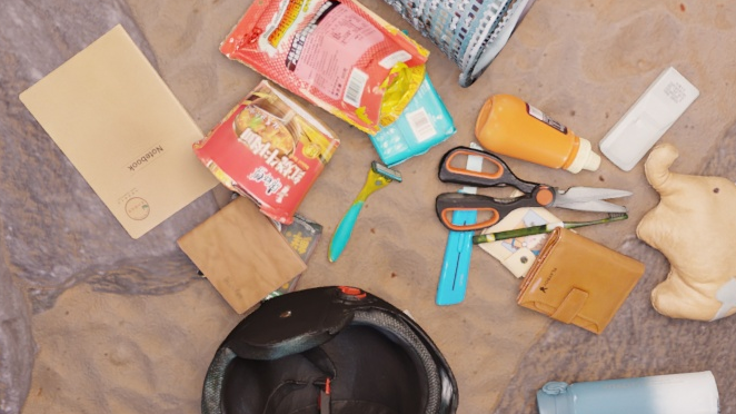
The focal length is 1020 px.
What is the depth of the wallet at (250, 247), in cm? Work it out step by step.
Edges: (212, 215), (272, 292)
Actual span across the view: about 11.1 cm
Span in the image = sqrt((272 - 212)^2 + (292 - 215)^2) = 98 px
Depth = focal length * actual span / span in the image = 1020 * 11.1 / 98 = 115.5 cm
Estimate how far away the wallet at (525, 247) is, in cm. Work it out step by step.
Edges: (544, 207), (503, 266)
Actual span across the view: about 8.6 cm
Span in the image = sqrt((544 - 503)^2 + (266 - 207)^2) = 72 px
Depth = focal length * actual span / span in the image = 1020 * 8.6 / 72 = 121.8 cm
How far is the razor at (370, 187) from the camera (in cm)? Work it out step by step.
Edges: (397, 172), (327, 258)
Actual span across the view: about 13.0 cm
Span in the image = sqrt((397 - 327)^2 + (258 - 172)^2) = 111 px
Depth = focal length * actual span / span in the image = 1020 * 13.0 / 111 = 119.5 cm
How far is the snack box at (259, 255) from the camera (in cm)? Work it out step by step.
Edges: (226, 302), (321, 226)
Actual span across the view: about 14.3 cm
Span in the image = sqrt((321 - 226)^2 + (302 - 226)^2) = 122 px
Depth = focal length * actual span / span in the image = 1020 * 14.3 / 122 = 119.6 cm
